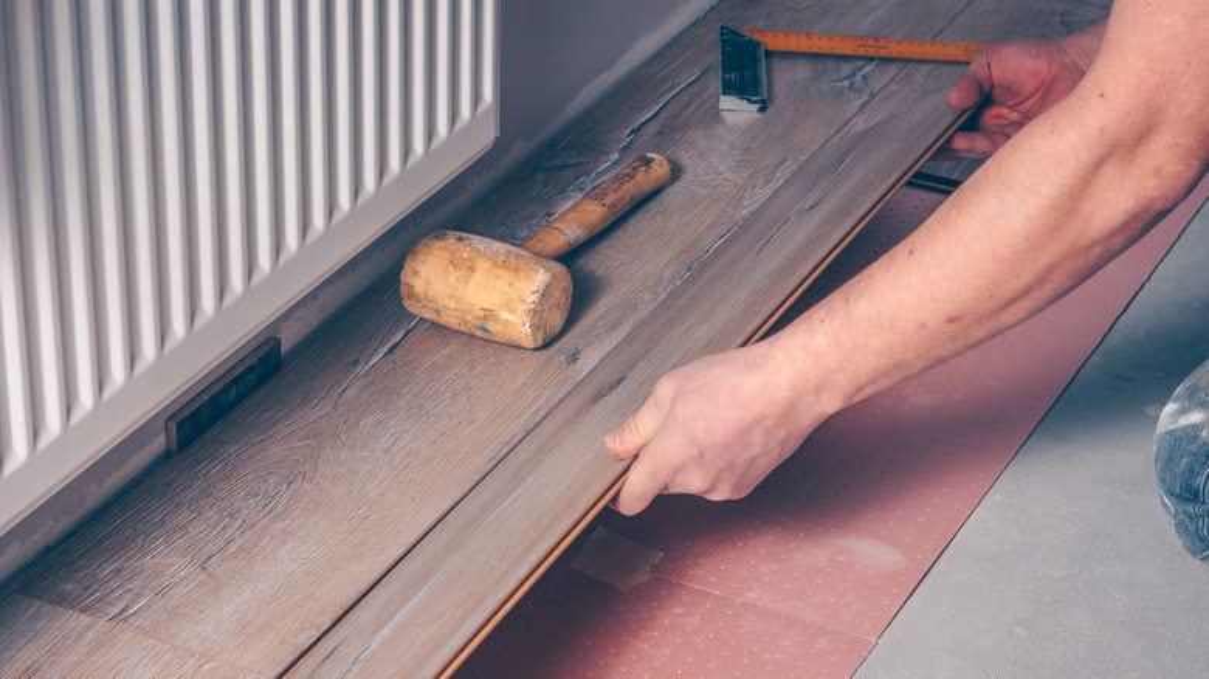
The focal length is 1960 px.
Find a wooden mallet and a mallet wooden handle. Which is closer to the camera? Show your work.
Wooden mallet: pixel (516, 272), depth ≈ 160.7 cm
Mallet wooden handle: pixel (600, 206), depth ≈ 177.4 cm
Compare the depths: 160.7 < 177.4
Answer: wooden mallet
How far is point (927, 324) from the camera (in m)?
1.429
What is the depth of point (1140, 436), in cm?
187.1
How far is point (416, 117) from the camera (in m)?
1.608
